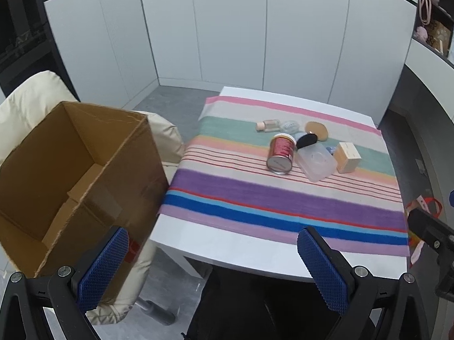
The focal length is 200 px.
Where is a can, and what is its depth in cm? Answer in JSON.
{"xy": [280, 158], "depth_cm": 37.7}
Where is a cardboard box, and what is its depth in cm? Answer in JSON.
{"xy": [86, 171], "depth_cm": 49.5}
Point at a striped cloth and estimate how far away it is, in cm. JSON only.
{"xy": [223, 186], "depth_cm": 40.4}
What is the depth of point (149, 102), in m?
1.472
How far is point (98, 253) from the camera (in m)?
0.075
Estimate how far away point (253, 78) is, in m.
1.283
